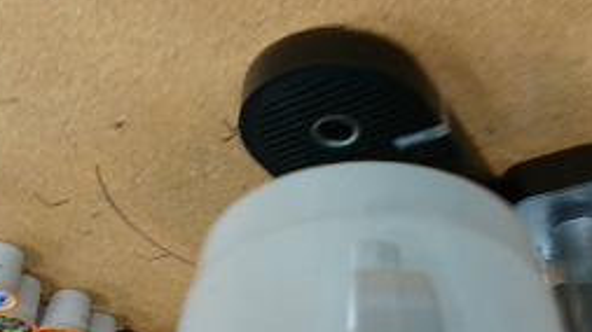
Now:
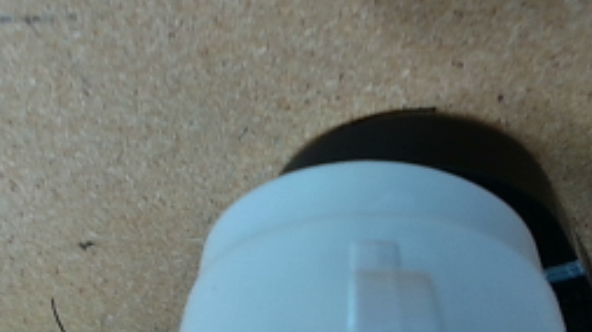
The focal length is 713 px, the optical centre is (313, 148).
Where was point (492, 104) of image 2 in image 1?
[381, 22]
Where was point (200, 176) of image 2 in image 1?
[194, 73]
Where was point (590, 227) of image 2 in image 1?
[462, 105]
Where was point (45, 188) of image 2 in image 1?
[90, 84]
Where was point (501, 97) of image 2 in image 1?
[386, 17]
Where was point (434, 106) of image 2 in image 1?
[343, 24]
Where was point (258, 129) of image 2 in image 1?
[230, 41]
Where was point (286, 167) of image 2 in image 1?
[251, 66]
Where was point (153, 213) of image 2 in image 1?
[164, 101]
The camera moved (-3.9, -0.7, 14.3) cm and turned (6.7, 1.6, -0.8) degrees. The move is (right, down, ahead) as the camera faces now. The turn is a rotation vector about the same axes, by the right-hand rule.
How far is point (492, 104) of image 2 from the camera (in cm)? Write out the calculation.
Match in image 1: (381, 22)
Lens distortion: small
With the camera's turn undone = (381, 22) rotated by (-6.7, -1.6, 0.8) degrees = (361, 108)
Parallax in x = 361 - 492 = -131 px
Pixels from centre = 361 - 313 = 48 px
Depth = (focal length * move right - pixels from centre * move ahead) / parallax = (713 * (-3.9) - 48 * 14.3) / (-131) = (-2780.7 - 686.4) / (-131) = -3467.1 / (-131) = 26.5 cm
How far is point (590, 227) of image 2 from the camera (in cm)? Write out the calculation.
Match in image 1: (462, 105)
Lens distortion: small
With the camera's turn undone = (462, 105) rotated by (-6.7, -1.6, 0.8) degrees = (441, 190)
Parallax in x = 441 - 590 = -149 px
Pixels from centre = 441 - 313 = 128 px
Depth = (focal length * move right - pixels from centre * move ahead) / parallax = (713 * (-3.9) - 128 * 14.3) / (-149) = (-2780.7 - 1830.4) / (-149) = -4611.1 / (-149) = 30.9 cm
